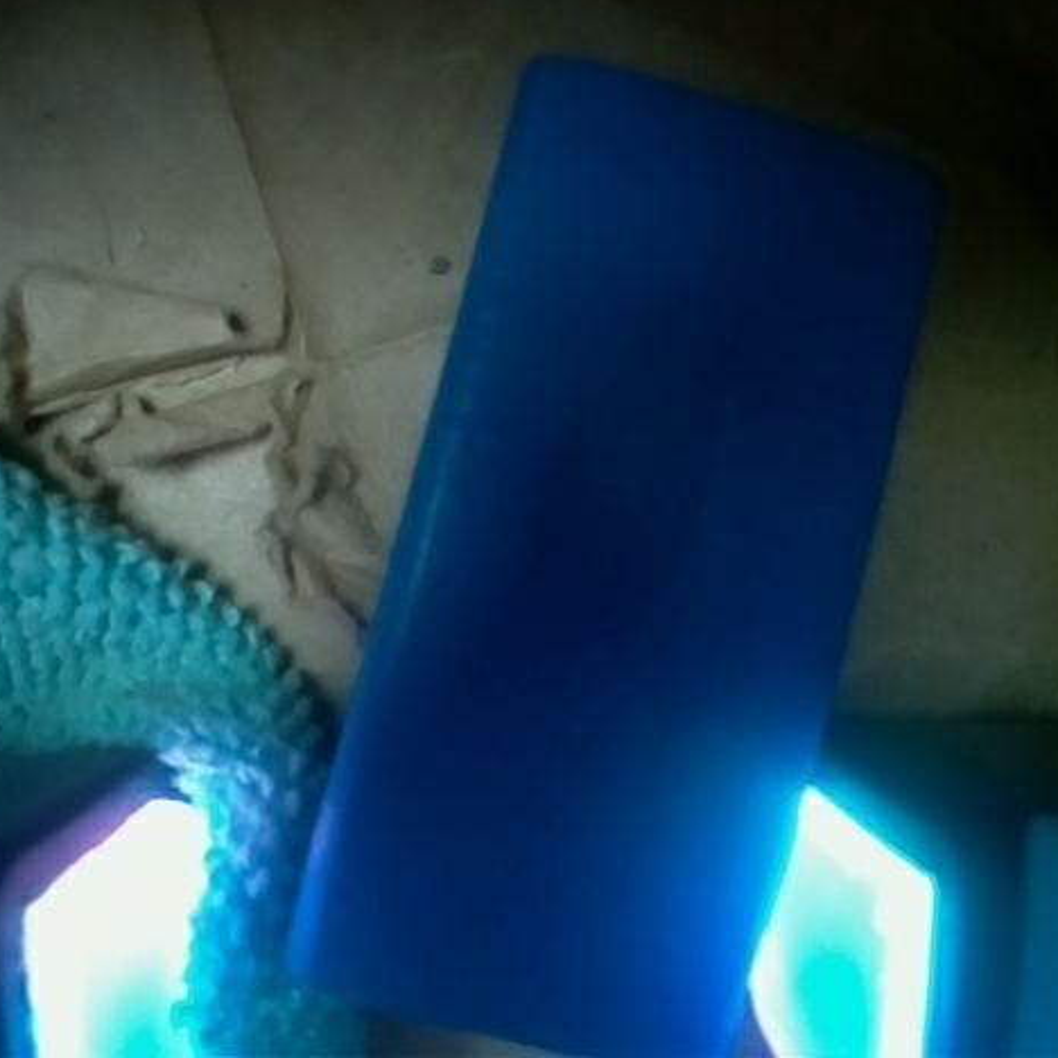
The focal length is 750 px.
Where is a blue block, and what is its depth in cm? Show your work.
Location: (611, 629)
Edges: (405, 514), (846, 635)
Size in pixels = √((846 - 405)² + (635 - 514)²) = 457 px
True size ≈ 3.8 cm
Distance from the camera = focal length × true size / size in pixels = 750 × 3.8 / 457 = 6.2 cm
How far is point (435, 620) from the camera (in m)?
0.061
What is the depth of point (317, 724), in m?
0.068
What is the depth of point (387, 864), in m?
0.062
